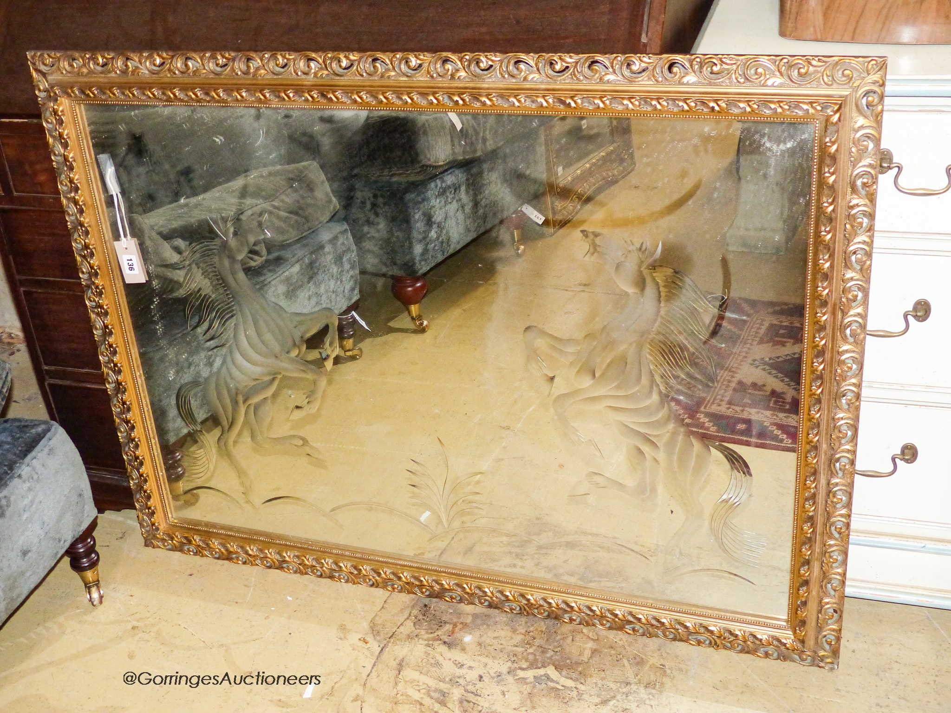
How far away from the viewer does the mirror glass sit?
approximately 1.60 m
From this vantage point, how far off is the paper tag with string at (122, 222)?
approximately 1.67 m
How far does the spot at pixel (767, 574) lie from the point of view of this shot?
approximately 1.59 m
Find the distance between the spot at pixel (788, 285) and the camera.
approximately 1.46 m
What's the range from the camera to the spot at pixel (644, 176)?
approximately 1.48 m
Does the spot at pixel (933, 314) lie beyond 2 m of the camera?
no
Give an estimate of the distance between the mirror glass at (478, 338) and the paper tag with string at (122, 222).
approximately 0.49 m
Could you work out the distance between the spot at pixel (933, 314) and the spot at pixel (767, 574)?
approximately 0.37 m
